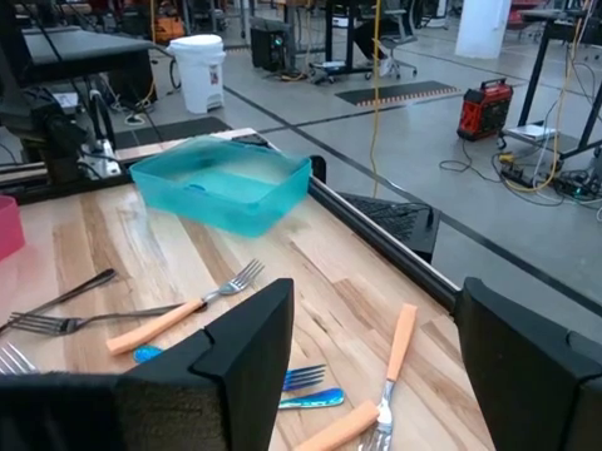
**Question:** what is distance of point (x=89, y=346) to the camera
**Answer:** 45.9 centimetres

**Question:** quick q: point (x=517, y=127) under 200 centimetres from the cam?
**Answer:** no

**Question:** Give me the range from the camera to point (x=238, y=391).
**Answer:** 6.8 centimetres

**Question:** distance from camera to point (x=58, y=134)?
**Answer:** 69.3 centimetres

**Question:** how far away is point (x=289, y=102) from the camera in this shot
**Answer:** 449.5 centimetres

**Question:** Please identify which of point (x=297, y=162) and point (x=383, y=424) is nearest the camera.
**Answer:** point (x=383, y=424)

